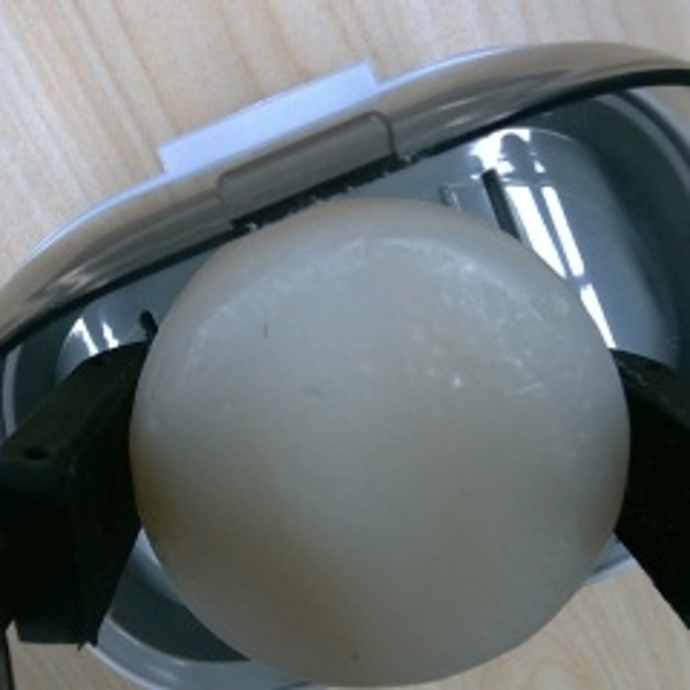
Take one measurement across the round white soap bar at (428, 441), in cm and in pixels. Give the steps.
Actual span ≈ 6.3 cm
Edges: (133, 441), (628, 441)
Span in the image = 628 - 133 = 495 px
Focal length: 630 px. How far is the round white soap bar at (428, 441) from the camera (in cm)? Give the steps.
Distance from the camera = focal length · actual span / span in the image = 630 · 6.3 / 495 = 8.0 cm
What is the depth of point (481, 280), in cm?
7.2
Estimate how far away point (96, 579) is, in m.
0.073
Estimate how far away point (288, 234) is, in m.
0.075
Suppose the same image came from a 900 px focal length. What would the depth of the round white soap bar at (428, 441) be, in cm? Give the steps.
Distance from the camera = focal length · actual span / span in the image = 900 · 6.3 / 495 = 11.5 cm
